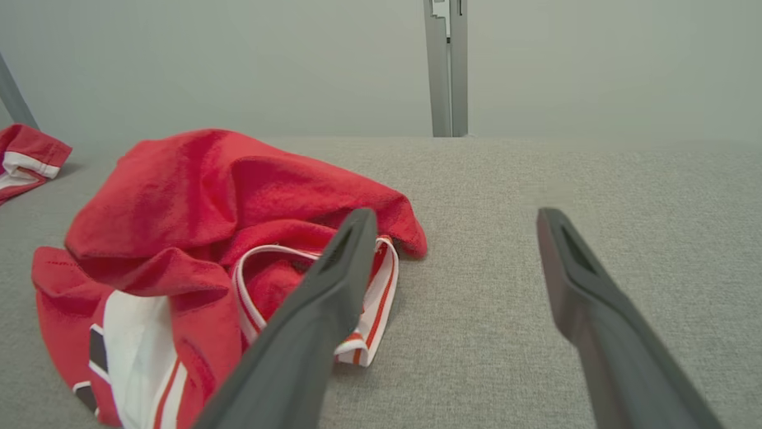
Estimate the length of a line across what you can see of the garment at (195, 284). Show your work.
Actual size ≈ 21.2 cm
Opposite edges: (53, 360), (383, 185)
Size in pixels = sqrt((383 - 53)^2 + (360 - 185)^2) = 374 px
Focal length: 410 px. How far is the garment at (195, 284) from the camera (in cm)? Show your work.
Depth = focal length * actual size / size in pixels = 410 * 21.2 / 374 = 23.2 cm
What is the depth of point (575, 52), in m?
0.676
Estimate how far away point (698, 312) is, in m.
0.253
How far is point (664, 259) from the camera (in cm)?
29.4
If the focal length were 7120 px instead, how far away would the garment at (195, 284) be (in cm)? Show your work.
Depth = focal length * actual size / size in pixels = 7120 * 21.2 / 374 = 403.6 cm
